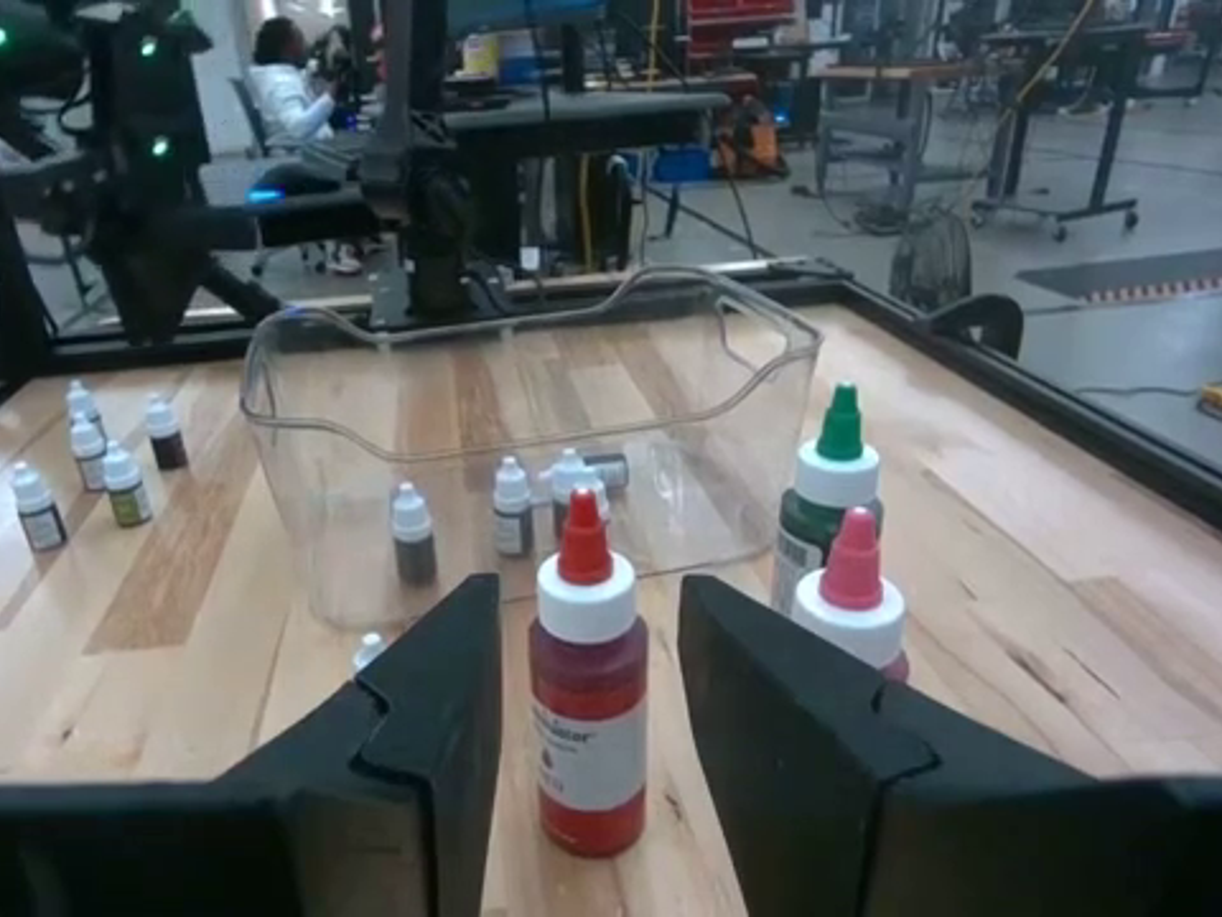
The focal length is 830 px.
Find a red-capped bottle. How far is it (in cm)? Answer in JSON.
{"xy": [591, 640], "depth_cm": 22.1}
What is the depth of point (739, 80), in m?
3.40
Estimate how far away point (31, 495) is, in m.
0.44
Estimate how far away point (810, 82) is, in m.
3.47
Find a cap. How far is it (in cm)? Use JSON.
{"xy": [851, 582], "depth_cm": 21.5}
